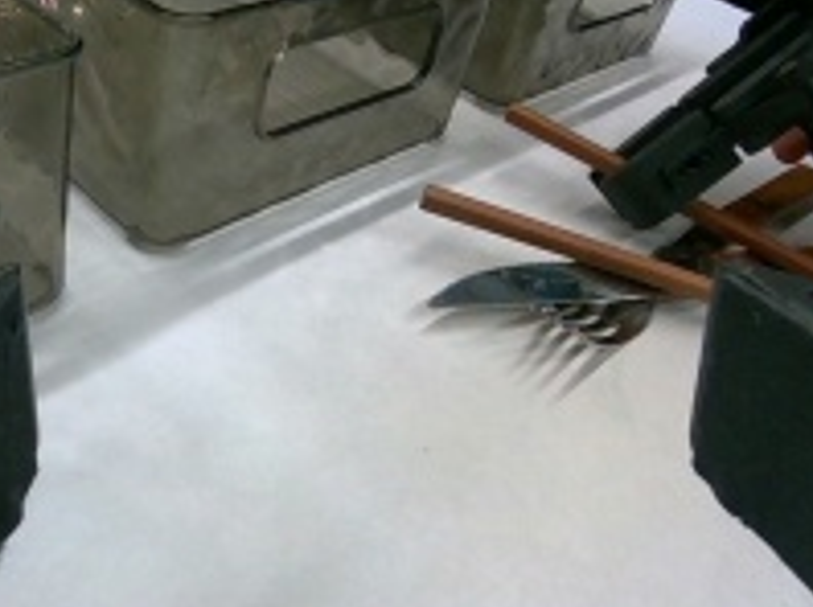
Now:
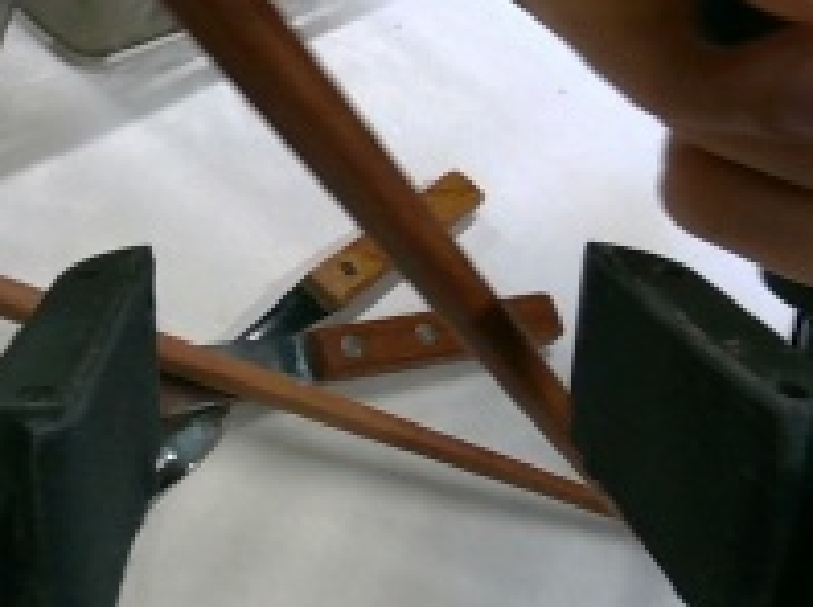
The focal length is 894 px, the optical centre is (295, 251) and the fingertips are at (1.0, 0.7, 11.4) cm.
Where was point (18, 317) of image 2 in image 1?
[524, 237]
